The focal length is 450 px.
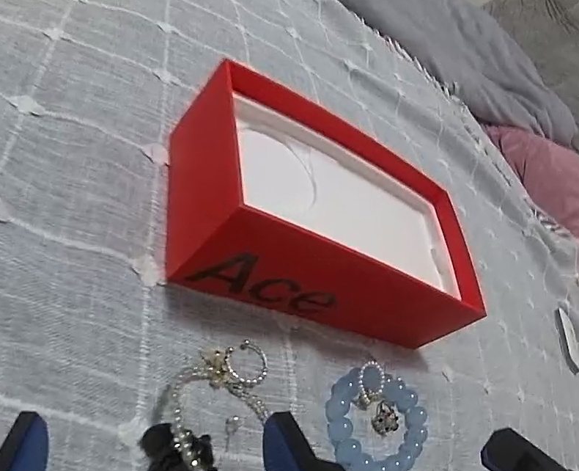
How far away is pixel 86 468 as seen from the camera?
120 mm

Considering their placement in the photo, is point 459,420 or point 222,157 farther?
point 459,420

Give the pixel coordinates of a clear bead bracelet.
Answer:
(216, 434)

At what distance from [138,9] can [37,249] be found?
23.5 centimetres

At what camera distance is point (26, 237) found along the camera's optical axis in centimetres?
15.0

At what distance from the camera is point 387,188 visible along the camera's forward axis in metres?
0.275

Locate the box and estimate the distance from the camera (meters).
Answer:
[319,258], 0.181 meters

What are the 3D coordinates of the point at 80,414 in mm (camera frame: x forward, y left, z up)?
(129, 67, -59)

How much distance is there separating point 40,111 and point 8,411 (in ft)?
0.470

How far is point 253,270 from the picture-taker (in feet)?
0.603

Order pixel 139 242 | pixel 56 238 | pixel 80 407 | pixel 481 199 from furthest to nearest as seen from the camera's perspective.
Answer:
pixel 481 199
pixel 139 242
pixel 56 238
pixel 80 407

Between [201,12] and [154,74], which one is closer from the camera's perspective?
[154,74]

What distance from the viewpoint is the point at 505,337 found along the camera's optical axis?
0.404 meters

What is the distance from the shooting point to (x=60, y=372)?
132 mm

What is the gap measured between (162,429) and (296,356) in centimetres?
8.7

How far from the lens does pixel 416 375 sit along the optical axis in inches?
10.53

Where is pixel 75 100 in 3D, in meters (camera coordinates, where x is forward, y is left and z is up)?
(0.207, 0.104, 0.073)

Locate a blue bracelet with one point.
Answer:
[381,427]

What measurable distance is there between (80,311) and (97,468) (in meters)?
0.058

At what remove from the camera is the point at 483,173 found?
0.592 m
